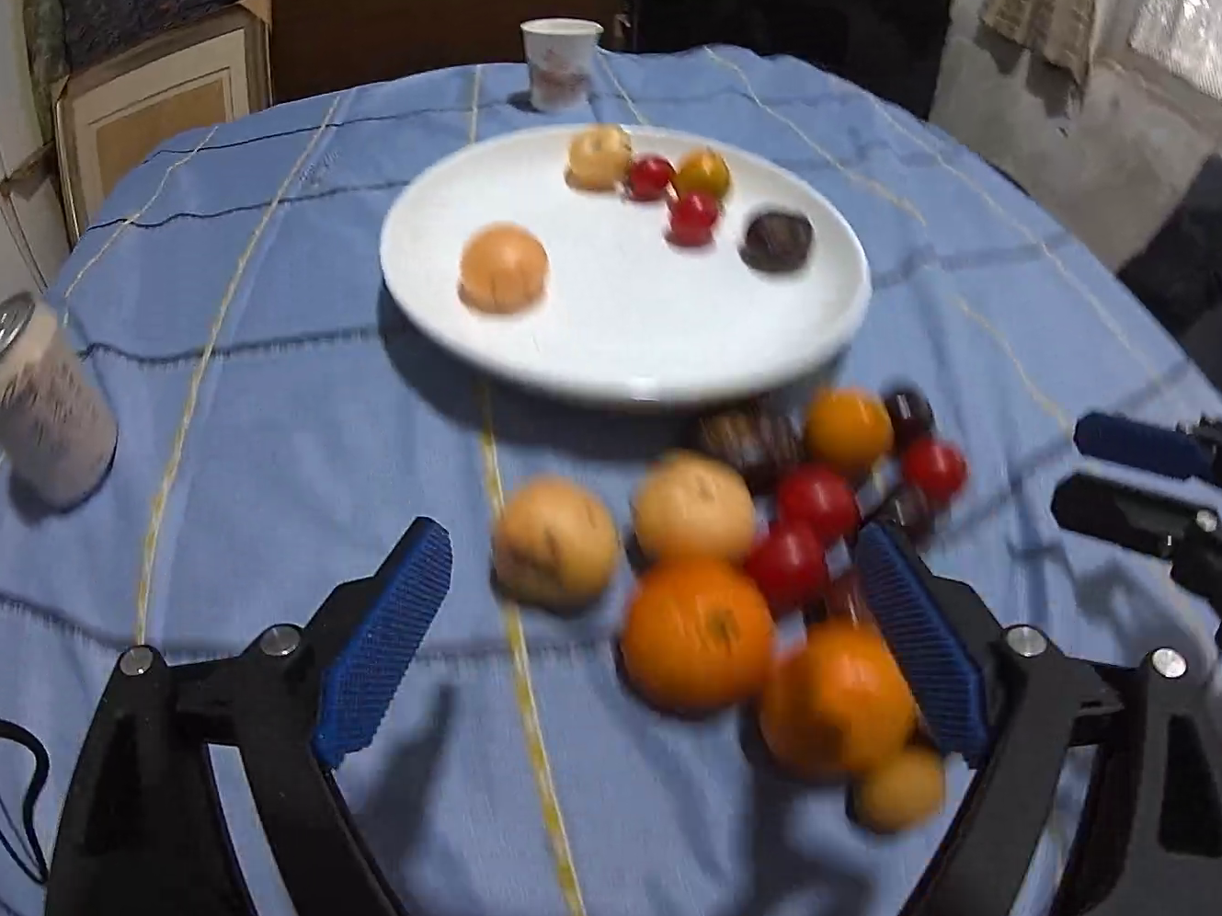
Prompt: Is the white plate seen at [637, 319] down or up from the pale yellow round fruit seen at [555, 539], going by the image?
Response: Up

Prompt: For the white plate seen at [637, 319] to reach the paper cup, which vertical direction in the image does it need to move?
Response: Up

Prompt: Assess: is the pale yellow round fruit seen at [555, 539] too wide for a finger spread of 20 mm? Write 1 for yes and 0 for no.
Response: 1

Prompt: Against the pale yellow round fruit seen at [555, 539], is the paper cup nearer to or farther from the camera? Reply closer or farther.
Response: Farther

Prompt: Would a robot that picked up the white plate seen at [637, 319] and carried it to the pale yellow round fruit seen at [555, 539] need to move it farther from the camera or closer to the camera?
Response: Closer

